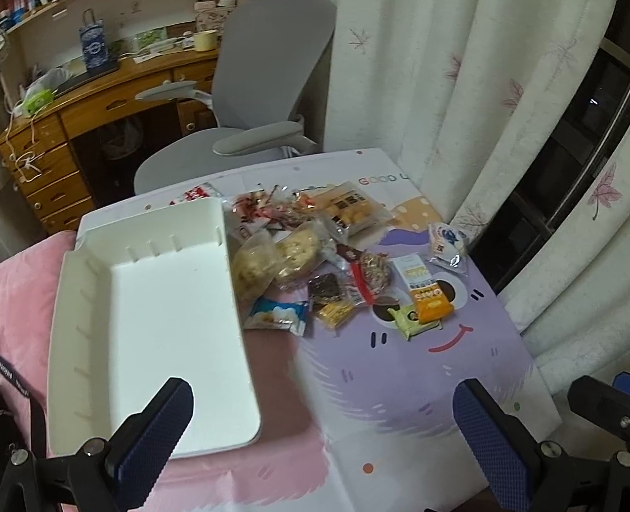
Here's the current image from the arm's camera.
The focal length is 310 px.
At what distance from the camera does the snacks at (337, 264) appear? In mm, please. approx. 433 mm
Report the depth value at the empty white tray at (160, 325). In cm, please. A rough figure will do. approx. 37 cm
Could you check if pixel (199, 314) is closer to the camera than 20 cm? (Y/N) N
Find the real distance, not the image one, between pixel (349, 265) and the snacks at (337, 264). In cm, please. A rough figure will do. approx. 2 cm
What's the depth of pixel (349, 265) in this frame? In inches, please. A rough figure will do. approx. 16 in
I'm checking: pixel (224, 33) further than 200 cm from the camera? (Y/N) N
